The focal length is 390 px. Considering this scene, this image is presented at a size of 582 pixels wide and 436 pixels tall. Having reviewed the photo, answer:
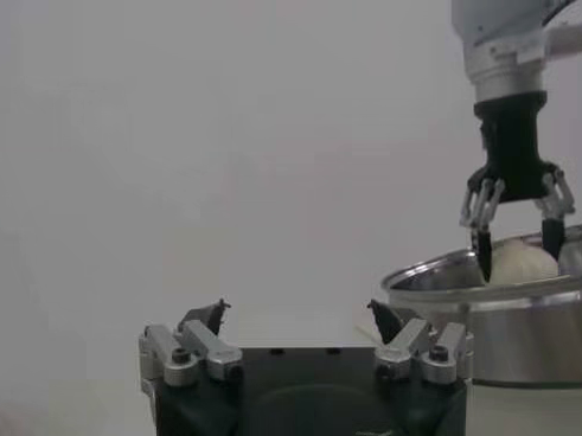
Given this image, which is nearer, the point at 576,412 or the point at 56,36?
the point at 576,412

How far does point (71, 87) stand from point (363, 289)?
1.881 feet

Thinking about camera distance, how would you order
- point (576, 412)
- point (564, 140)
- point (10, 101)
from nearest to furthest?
point (576, 412) < point (10, 101) < point (564, 140)

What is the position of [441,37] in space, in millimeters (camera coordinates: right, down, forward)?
(257, -309, 673)

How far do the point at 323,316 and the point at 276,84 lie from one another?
392mm

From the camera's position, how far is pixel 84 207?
607 mm

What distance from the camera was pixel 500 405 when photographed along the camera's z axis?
283 millimetres

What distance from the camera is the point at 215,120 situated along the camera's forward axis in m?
0.627

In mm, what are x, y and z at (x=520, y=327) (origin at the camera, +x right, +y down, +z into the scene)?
(156, 74, 267)

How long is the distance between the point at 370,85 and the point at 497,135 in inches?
12.20

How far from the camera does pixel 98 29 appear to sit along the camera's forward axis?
59.9 centimetres

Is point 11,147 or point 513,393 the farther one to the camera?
point 11,147

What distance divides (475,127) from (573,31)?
357 millimetres

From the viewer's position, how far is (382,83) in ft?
2.169

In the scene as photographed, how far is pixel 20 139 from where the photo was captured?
0.591 m

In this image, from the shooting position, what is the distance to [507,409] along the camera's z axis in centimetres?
28.1

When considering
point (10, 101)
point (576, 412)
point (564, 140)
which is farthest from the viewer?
point (564, 140)

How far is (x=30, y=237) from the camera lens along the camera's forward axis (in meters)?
0.598

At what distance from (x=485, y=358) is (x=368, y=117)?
18.23 inches

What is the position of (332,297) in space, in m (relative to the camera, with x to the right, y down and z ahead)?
(0.069, 0.134, 0.659)

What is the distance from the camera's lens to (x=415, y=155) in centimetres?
67.3

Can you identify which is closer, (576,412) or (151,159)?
(576,412)

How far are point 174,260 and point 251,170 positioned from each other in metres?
0.192
